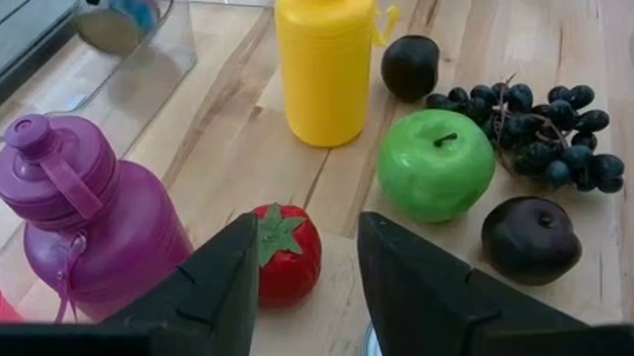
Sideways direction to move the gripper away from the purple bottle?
Right
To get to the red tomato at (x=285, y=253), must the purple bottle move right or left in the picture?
Right
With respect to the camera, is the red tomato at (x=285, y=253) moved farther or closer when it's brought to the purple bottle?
Closer
